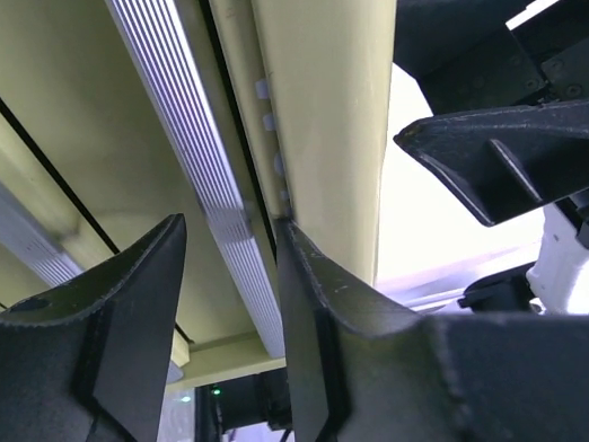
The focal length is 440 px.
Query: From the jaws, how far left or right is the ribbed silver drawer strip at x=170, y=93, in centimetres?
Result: left by 1.4 cm
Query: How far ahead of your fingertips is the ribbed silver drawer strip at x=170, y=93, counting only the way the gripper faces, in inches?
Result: roughly 0.2 in
